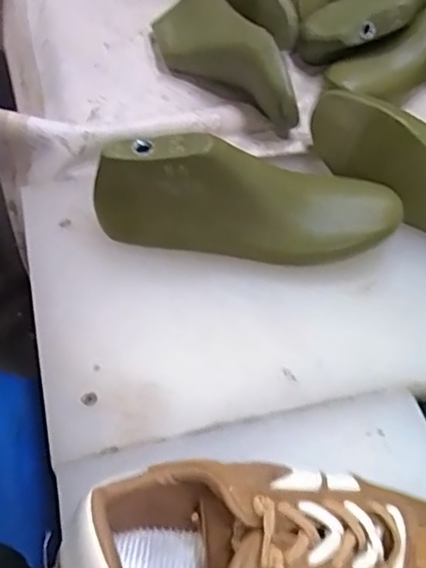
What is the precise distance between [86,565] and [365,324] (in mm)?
257

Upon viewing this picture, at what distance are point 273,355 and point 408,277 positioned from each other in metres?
0.13

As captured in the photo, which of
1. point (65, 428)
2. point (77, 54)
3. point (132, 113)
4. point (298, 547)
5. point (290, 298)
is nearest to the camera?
point (298, 547)

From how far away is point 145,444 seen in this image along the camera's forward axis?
389 mm

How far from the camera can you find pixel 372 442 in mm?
402

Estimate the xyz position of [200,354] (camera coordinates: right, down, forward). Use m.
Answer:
(-0.009, 0.049, 0.421)

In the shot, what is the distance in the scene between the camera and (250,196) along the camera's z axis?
1.453ft

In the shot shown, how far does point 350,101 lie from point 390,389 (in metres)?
0.23

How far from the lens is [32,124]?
0.49m

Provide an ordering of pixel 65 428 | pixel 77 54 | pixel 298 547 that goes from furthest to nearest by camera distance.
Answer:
1. pixel 77 54
2. pixel 65 428
3. pixel 298 547

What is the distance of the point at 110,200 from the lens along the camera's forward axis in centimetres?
45.0

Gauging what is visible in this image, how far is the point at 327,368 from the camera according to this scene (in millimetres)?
429

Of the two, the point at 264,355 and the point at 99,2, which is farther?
the point at 99,2

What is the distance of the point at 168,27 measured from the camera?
24.01 inches

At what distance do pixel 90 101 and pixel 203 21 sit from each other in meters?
0.15

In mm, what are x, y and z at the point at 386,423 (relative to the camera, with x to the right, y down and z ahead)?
(117, 94, 412)

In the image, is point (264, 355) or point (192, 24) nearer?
point (264, 355)

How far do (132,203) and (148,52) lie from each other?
25.1 cm

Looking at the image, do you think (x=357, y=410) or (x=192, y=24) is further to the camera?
(x=192, y=24)

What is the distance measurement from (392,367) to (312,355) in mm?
59

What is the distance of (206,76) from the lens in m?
0.59

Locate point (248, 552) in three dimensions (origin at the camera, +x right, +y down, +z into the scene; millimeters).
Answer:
(16, 125, 288)

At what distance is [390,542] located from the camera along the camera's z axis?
32.6 cm
